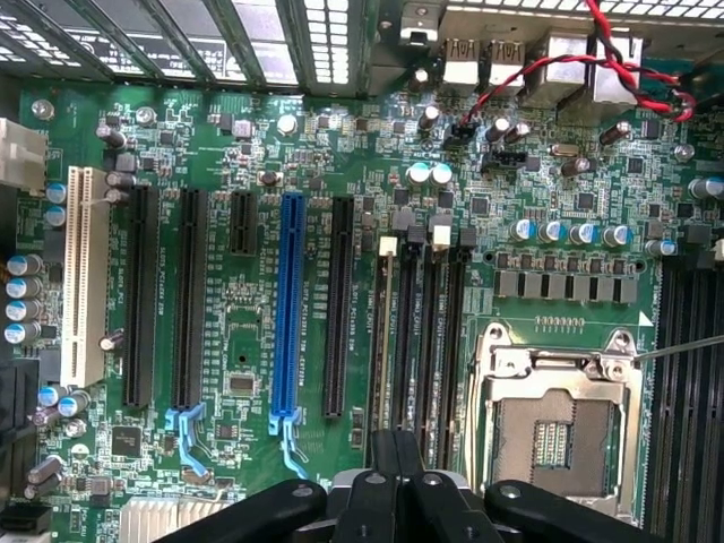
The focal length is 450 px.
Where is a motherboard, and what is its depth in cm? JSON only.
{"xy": [269, 279], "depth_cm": 18.9}
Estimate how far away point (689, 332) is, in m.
0.191
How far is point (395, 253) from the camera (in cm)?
17.1
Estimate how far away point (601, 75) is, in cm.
16.1
